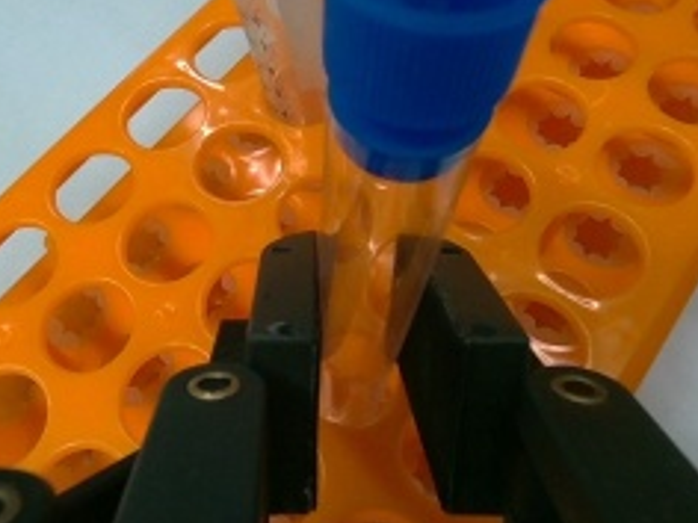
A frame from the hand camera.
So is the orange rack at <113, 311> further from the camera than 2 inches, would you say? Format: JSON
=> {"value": true}
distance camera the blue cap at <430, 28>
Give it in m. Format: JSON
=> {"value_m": 0.042}
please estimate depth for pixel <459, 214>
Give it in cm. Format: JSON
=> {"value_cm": 12.9}
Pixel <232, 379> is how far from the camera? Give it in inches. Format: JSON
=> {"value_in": 2.8}
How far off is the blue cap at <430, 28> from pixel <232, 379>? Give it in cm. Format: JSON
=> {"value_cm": 4.4}
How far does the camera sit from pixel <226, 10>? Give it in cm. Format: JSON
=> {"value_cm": 15.2}
